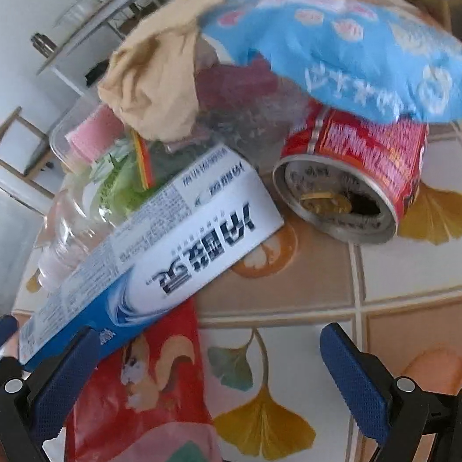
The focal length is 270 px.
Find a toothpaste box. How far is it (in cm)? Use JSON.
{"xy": [216, 210], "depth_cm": 12.6}
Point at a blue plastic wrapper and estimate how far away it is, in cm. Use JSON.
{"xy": [370, 61], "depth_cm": 6.2}
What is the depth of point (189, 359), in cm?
13.6
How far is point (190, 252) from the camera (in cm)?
13.6
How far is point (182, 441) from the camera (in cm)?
11.0
